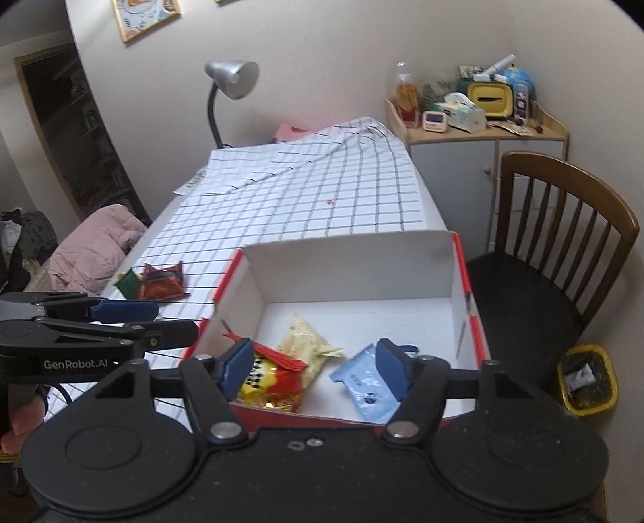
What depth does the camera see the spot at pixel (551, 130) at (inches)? Depth: 27.7 in.
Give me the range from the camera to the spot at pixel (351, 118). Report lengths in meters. The spot at pixel (351, 118) sits about 1.057 m away.
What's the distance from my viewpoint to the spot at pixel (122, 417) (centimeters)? I'd estimate 5.2 cm.
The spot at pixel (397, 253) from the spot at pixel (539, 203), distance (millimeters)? My estimate is 714 mm.
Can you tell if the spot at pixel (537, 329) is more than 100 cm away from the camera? no
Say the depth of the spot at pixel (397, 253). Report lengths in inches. It's about 14.0 in away.
